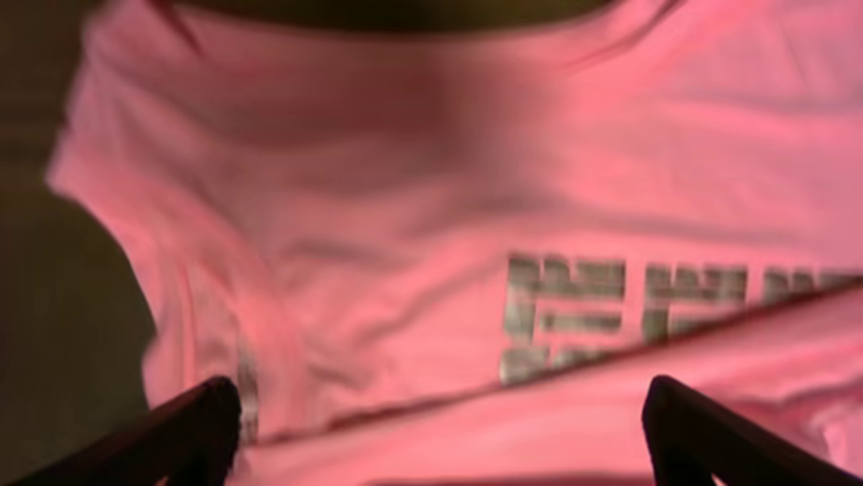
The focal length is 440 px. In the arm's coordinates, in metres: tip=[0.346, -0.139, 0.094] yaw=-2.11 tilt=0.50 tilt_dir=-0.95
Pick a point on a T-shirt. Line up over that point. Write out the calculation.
T-shirt: pixel (426, 216)
Spot straight below the gripper: (382, 318)
Offset right in the picture: about 0.019 m
Offset up in the picture: about 0.046 m
Picture right, in the arm's axes = (cos(yaw), sin(yaw)) = (cos(-2.11), sin(-2.11)) = (-0.513, -0.858)
Picture up, in the arm's axes = (-sin(yaw), cos(yaw)) = (0.858, -0.513)
Move = offset right * picture right + offset up * picture up = 0.019 * (-0.513, -0.858) + 0.046 * (0.858, -0.513) = (0.030, -0.040) m
Goal = tip + move = (0.346, -0.139) + (0.030, -0.040) = (0.376, -0.179) m
Length of the move = sqrt(0.030^2 + (-0.040)^2) = 0.050 m
Lined up already (within 0.02 m)? 0.050 >= 0.02, so no
